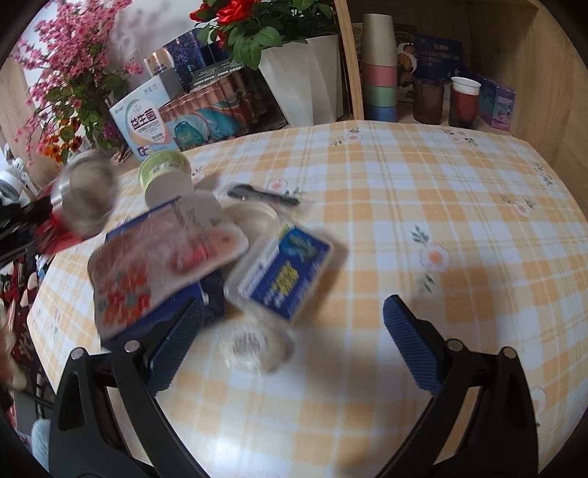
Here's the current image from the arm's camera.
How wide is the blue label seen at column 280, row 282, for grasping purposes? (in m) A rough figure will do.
0.04 meters
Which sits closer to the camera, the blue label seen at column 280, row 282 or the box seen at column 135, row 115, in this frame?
the blue label
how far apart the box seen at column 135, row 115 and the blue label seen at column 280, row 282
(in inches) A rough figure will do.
27 inches
